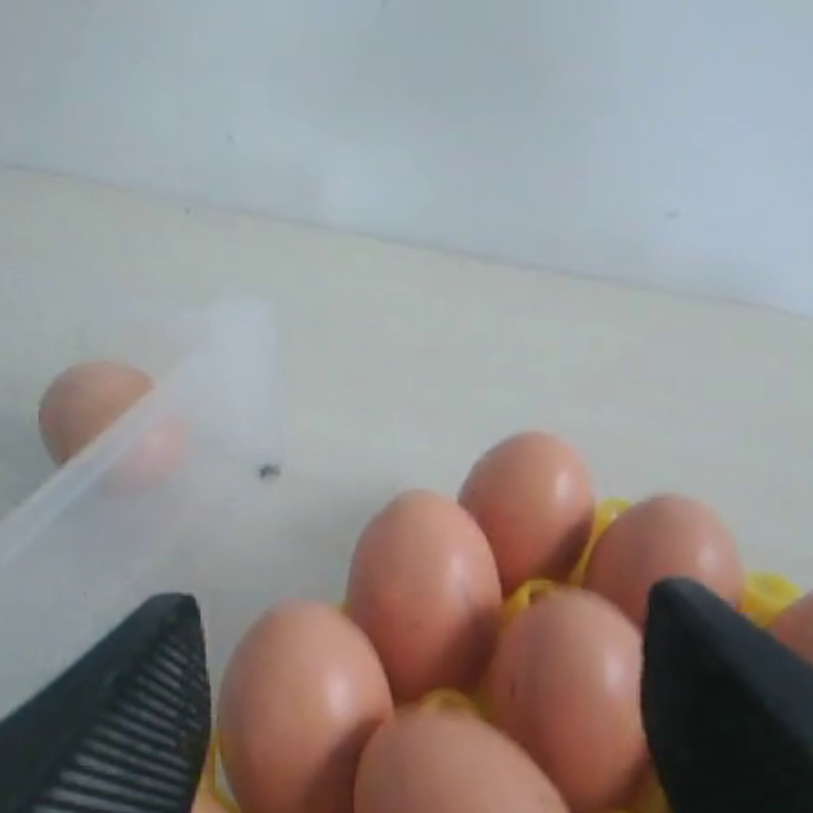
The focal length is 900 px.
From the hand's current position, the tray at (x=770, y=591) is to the right.
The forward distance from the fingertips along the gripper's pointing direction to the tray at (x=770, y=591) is 4.7in.
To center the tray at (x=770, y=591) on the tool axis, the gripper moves 4.0in right and 2.6in down.
